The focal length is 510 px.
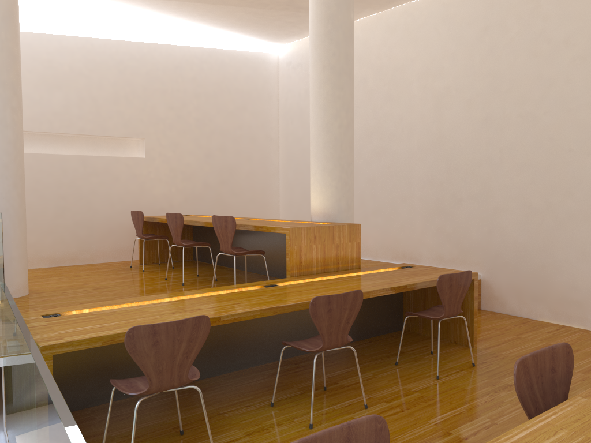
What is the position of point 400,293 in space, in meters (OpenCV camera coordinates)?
(0.95, 0.65, 4.62)

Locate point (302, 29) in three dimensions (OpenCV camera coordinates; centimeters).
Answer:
(10, -271, 721)

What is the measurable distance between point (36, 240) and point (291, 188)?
368 cm

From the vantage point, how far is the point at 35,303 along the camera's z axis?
4.12 m

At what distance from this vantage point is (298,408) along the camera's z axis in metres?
2.95

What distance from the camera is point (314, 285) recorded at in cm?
355

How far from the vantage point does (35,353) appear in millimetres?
1491

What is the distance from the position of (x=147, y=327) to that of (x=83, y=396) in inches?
46.7

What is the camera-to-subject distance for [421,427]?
2701 mm

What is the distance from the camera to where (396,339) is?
14.3 feet

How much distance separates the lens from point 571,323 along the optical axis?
4727 millimetres

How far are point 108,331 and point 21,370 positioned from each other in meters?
0.59

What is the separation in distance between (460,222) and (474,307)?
1.75 meters

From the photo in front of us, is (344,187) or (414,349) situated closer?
(414,349)

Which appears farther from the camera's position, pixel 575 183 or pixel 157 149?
pixel 157 149

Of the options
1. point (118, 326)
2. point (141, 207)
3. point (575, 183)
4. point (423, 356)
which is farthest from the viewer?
point (141, 207)

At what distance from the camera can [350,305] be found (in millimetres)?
2837

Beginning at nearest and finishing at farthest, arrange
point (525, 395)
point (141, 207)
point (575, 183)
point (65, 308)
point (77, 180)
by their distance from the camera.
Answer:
point (525, 395) → point (65, 308) → point (575, 183) → point (77, 180) → point (141, 207)

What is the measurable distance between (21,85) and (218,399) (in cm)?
324

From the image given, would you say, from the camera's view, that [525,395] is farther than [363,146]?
No

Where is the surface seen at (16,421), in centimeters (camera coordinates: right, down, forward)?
(-113, 81, 207)

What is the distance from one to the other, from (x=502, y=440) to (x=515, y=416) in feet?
5.79

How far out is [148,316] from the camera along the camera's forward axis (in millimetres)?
2646
